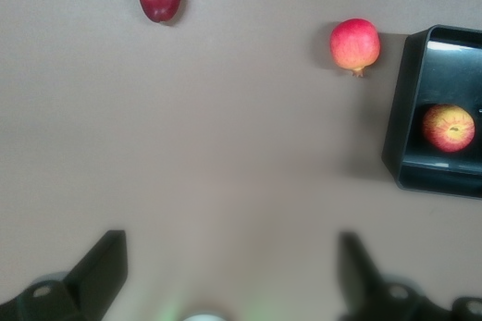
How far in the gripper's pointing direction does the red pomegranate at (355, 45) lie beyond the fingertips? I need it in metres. About 0.371 m along the axis.
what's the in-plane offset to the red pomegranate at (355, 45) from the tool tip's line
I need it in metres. Move the gripper 0.157 m to the right and 0.131 m up.
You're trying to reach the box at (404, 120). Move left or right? The box at (404, 120)? right.
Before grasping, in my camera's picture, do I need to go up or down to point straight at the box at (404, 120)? Up from the camera's view.
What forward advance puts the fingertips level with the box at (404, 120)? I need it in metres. Something like 0.372 m.
